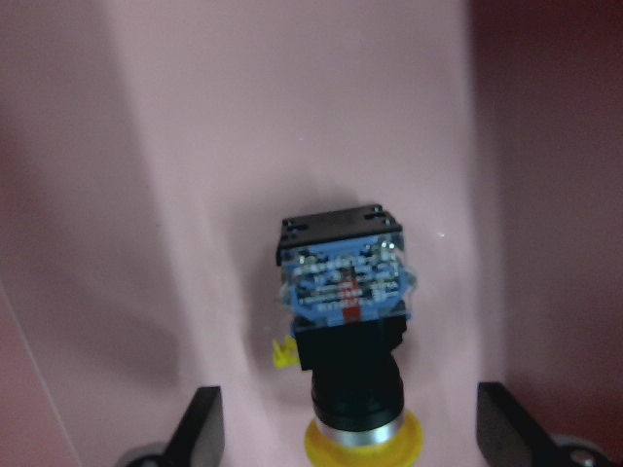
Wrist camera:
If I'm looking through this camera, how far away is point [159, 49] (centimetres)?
Roughly 12.4 centimetres.
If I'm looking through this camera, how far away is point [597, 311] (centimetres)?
Roughly 16.0 centimetres.
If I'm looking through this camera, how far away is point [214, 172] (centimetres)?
Roughly 13.6 centimetres.
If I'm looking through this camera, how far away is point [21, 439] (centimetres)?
Roughly 16.3 centimetres.
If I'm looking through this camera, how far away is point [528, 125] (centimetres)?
Roughly 13.7 centimetres.
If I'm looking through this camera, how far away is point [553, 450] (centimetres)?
Roughly 11.0 centimetres.
